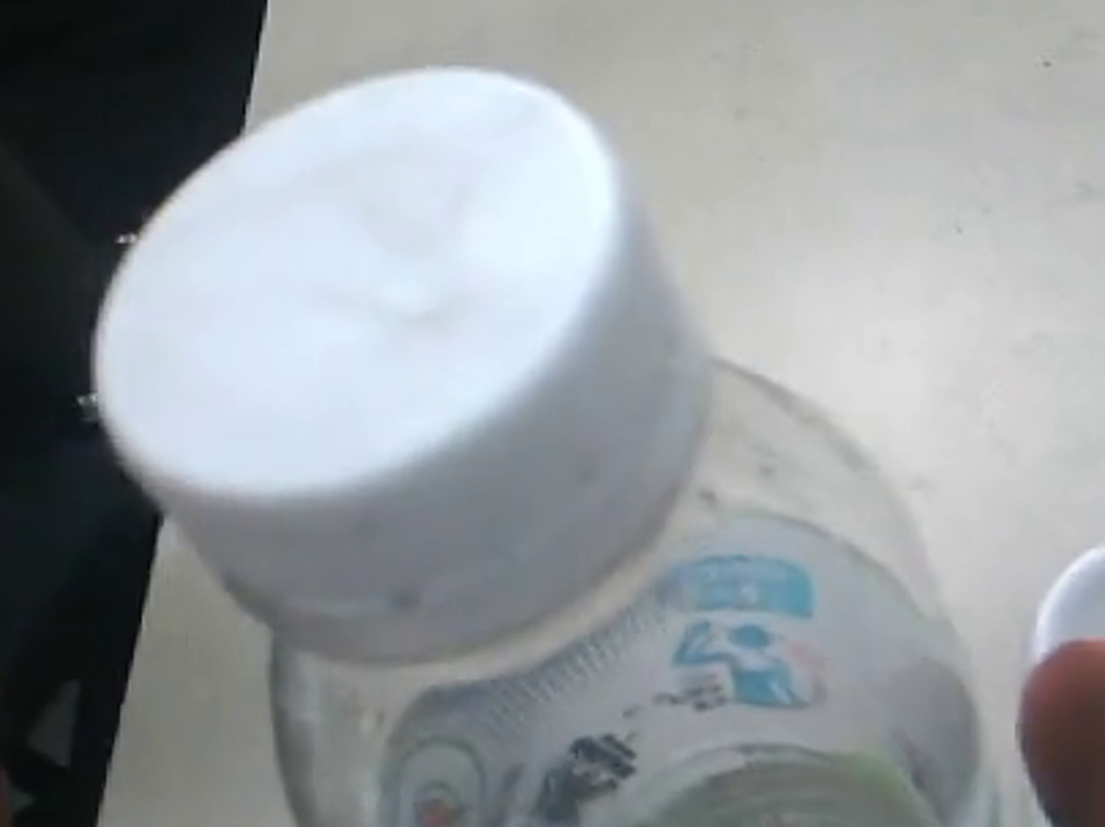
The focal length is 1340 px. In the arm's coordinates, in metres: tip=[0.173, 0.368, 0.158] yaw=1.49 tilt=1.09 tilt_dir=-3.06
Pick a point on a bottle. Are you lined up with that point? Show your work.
Bottle: pixel (563, 711)
Spot straight below the gripper: (549, 783)
Gap right in the picture ≈ 0.006 m
Gap up in the picture ≈ -0.004 m
Picture right, in the arm's axes = (cos(yaw), sin(yaw)) = (cos(1.49), sin(1.49)) = (0.081, 0.997)
Picture up, in the arm's axes = (-sin(yaw), cos(yaw)) = (-0.997, 0.081)
Move = gap right · picture right + gap up · picture up = 0.006 · (0.081, 0.997) + (-0.004) · (-0.997, 0.081) = (0.004, 0.006) m
New position = tip + move = (0.173, 0.368) + (0.004, 0.006) = (0.177, 0.374) m
Distance to move = √(0.004² + 0.006²) = 0.007 m
Lined up (within 0.02 m)? 0.007 < 0.02, so yes
